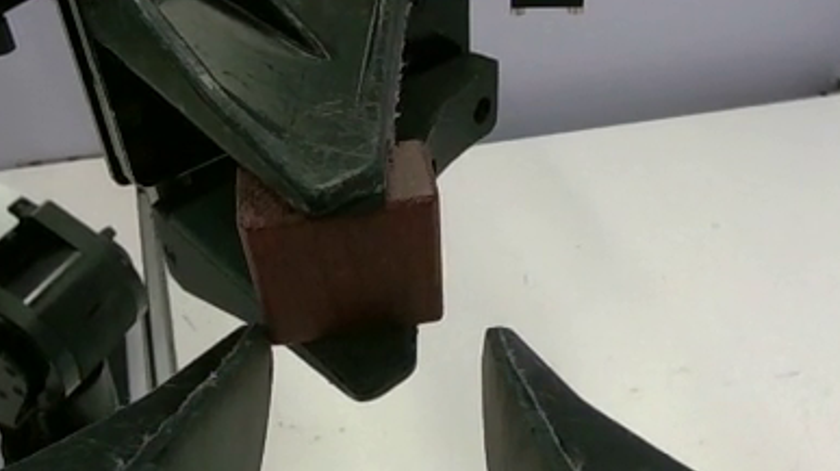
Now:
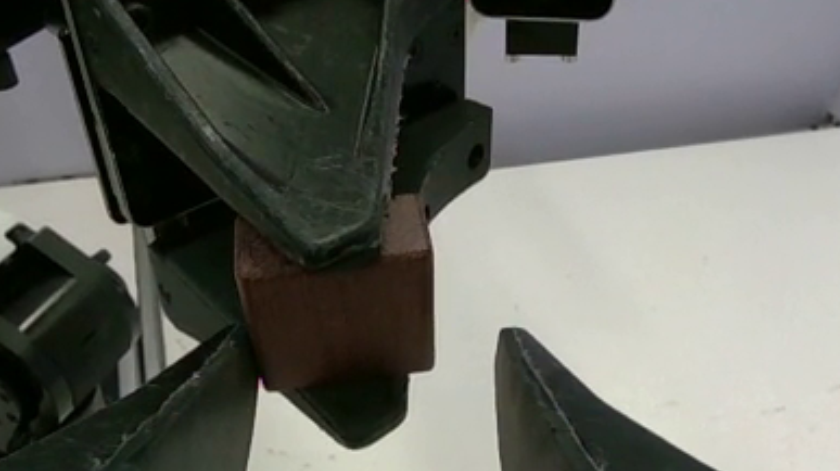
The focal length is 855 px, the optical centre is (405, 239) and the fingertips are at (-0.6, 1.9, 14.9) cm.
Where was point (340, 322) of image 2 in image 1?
[346, 271]
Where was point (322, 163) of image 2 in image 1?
[323, 109]
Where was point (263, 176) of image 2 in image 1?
[264, 124]
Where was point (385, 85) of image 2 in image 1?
[387, 30]
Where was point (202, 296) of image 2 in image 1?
[206, 253]
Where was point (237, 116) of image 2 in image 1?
[236, 65]
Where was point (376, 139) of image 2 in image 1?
[378, 85]
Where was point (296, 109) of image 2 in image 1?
[296, 57]
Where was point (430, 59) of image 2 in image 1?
[433, 11]
